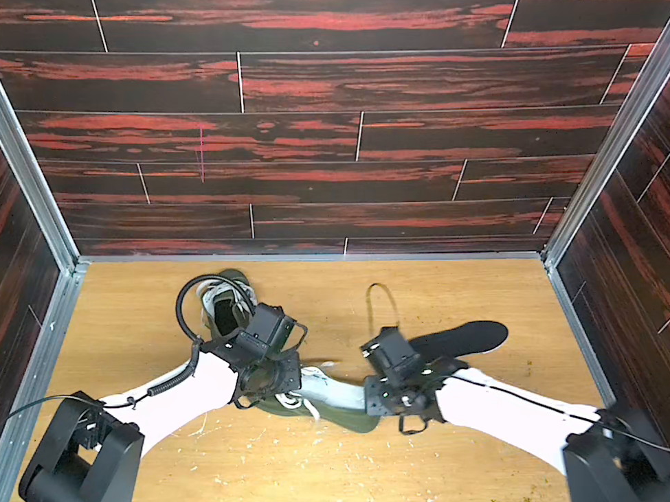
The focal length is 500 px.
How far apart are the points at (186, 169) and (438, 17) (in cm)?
54.2
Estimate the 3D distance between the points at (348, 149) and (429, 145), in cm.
16.5
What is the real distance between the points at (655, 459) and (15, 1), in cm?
105.5
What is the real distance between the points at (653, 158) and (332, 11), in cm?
63.5
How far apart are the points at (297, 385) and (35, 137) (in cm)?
71.3
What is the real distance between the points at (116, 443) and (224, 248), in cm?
83.1
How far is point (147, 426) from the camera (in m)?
0.500
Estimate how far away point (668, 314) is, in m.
0.873
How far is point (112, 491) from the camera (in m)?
0.464
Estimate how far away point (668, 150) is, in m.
0.879
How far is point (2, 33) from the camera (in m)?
0.839
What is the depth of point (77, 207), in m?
1.140
